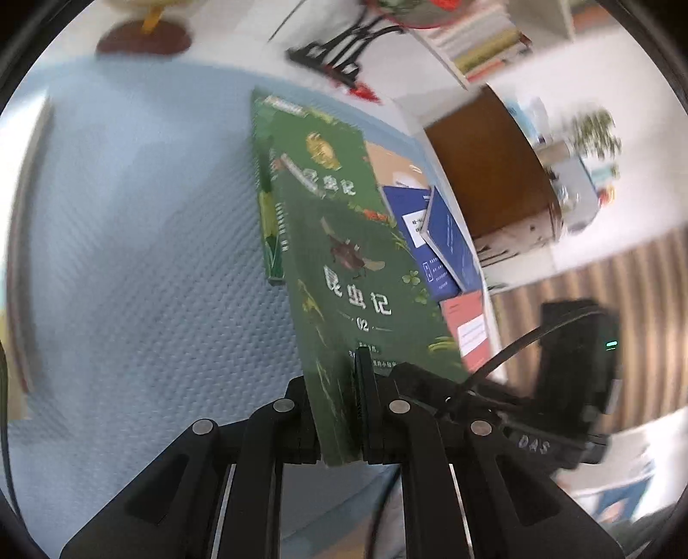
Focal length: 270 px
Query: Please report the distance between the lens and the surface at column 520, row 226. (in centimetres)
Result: About 55.9 cm
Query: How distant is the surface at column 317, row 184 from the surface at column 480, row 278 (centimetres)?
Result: About 38.7 cm
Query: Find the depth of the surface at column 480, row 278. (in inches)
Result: About 18.5 in
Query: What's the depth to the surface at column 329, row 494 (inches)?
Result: About 6.3 in
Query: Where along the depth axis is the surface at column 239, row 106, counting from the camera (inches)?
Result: About 8.1 in
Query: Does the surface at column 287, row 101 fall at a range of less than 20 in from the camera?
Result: Yes
